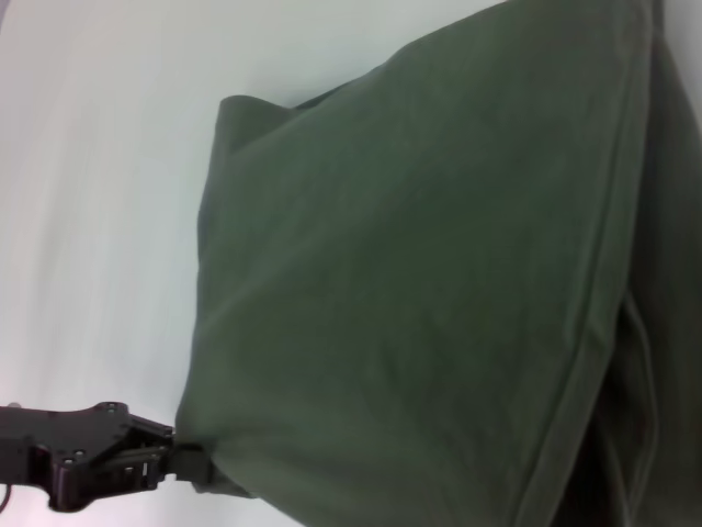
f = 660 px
Judging by eye, the spot at (142, 336) is 18.9 in from the camera.
The spot at (153, 182) sits 20.0 in from the camera.
Comparing how far the spot at (686, 440) and the spot at (82, 188) are from the camera, the nearer is the spot at (686, 440).
The 3D distance between the spot at (142, 336) and the spot at (82, 188) comes to 6.9 in.
